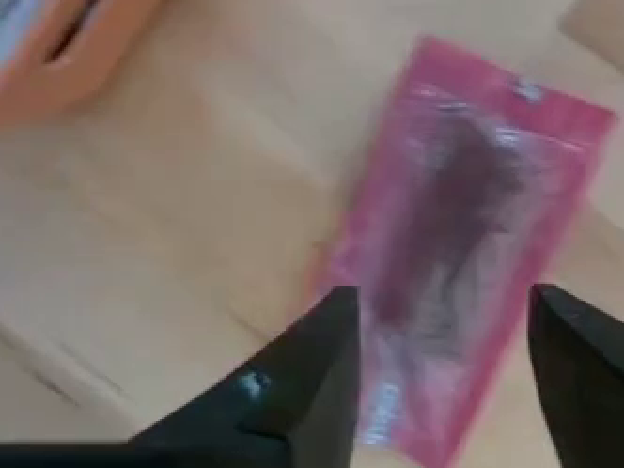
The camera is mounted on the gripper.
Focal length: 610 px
- Which of these is closer to the viewer: the spot at pixel 93,12 or the pinkish-red packet at 459,237?
A: the spot at pixel 93,12 B: the pinkish-red packet at 459,237
- A: the spot at pixel 93,12
- Which is more close to camera, the spot at pixel 19,358 or the spot at pixel 450,331?
A: the spot at pixel 19,358 B: the spot at pixel 450,331
- B: the spot at pixel 450,331
- Along the viewing direction, how far away is the spot at pixel 25,254?
A: 3.1 inches B: 4.9 inches C: 2.0 inches D: 7.5 inches
- D: 7.5 inches
- How far away does the spot at pixel 134,352 sit from the point where this was shot?
A: 7.5 inches B: 1.7 inches C: 0.8 inches D: 3.6 inches
- A: 7.5 inches
- The spot at pixel 331,339 or the spot at pixel 467,247, farther from camera?
A: the spot at pixel 331,339 B: the spot at pixel 467,247
- B: the spot at pixel 467,247
